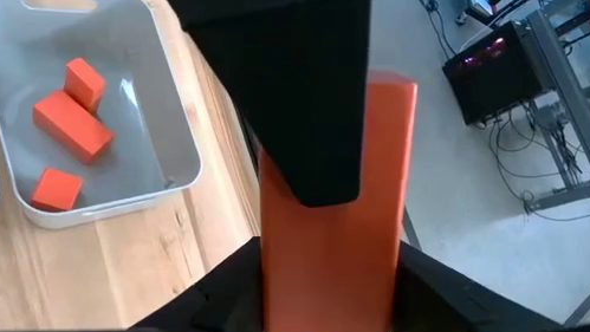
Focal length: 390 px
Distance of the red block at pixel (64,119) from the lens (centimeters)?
~34.3 cm
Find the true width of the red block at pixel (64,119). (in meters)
~0.037 m
